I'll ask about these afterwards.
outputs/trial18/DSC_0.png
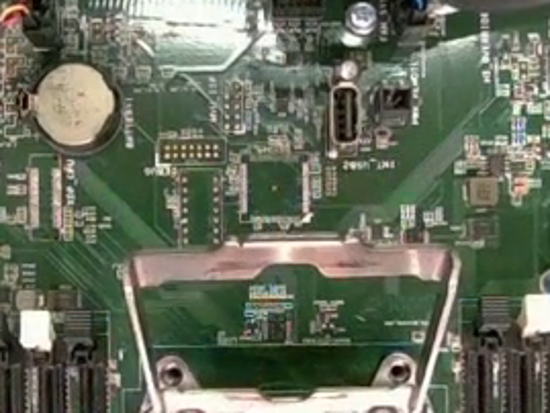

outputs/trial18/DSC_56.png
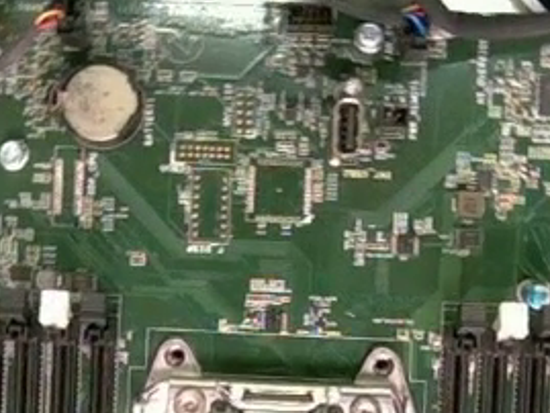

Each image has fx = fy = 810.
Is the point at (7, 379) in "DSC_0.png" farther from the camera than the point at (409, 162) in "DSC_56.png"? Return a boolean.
false
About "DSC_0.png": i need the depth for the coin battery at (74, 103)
roughly 19.8 centimetres
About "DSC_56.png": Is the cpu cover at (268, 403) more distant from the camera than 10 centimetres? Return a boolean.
true
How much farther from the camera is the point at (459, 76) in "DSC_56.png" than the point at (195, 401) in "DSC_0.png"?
3.2 centimetres
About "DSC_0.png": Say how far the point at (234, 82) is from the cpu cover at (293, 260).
roughly 4.7 centimetres
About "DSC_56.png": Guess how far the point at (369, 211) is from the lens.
roughly 22.0 centimetres
